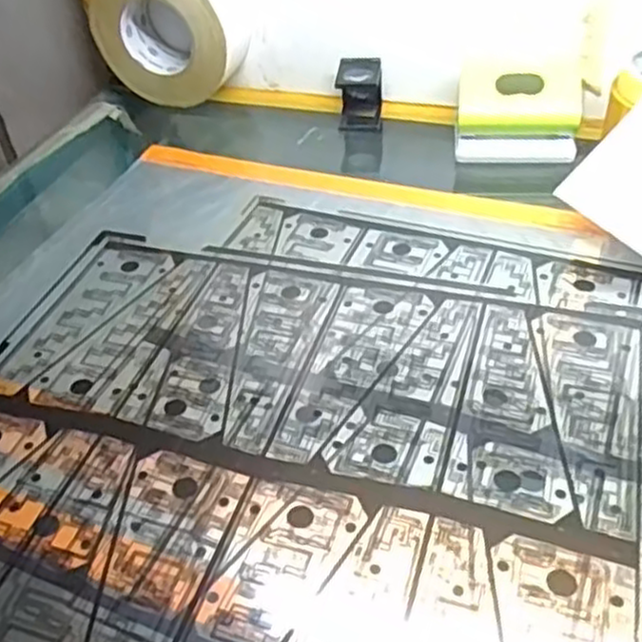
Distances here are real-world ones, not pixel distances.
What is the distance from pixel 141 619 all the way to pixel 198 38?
0.527 m

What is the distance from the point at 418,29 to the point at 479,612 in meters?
0.530

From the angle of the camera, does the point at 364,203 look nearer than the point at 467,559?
No

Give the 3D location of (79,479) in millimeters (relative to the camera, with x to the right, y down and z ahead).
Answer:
(-134, 88, 406)

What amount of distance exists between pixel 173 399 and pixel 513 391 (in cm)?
20.2

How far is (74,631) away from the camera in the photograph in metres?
0.342

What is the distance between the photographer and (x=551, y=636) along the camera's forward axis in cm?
32.5

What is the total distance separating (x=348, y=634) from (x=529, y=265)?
292 millimetres

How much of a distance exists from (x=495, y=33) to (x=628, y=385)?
36.9cm

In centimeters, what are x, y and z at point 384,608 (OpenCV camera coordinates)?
(2.9, 13.2, 34.0)

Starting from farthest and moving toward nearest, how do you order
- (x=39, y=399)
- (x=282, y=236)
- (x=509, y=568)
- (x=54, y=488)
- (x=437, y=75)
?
(x=437, y=75) → (x=282, y=236) → (x=39, y=399) → (x=54, y=488) → (x=509, y=568)

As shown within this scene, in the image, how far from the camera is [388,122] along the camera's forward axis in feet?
2.361

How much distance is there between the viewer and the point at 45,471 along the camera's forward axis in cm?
41.2

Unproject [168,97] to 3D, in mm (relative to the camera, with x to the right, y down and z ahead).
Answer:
(-154, -226, 738)

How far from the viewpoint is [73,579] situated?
362mm

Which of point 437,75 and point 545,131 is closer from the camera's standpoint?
point 545,131

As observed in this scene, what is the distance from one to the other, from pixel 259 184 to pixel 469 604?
399mm

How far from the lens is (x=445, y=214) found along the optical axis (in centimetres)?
57.1

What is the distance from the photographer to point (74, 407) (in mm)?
450

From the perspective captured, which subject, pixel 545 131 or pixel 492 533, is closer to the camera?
pixel 492 533

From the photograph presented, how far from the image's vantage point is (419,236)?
0.553m

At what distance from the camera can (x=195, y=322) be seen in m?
0.497

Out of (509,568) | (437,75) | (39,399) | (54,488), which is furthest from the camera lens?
(437,75)
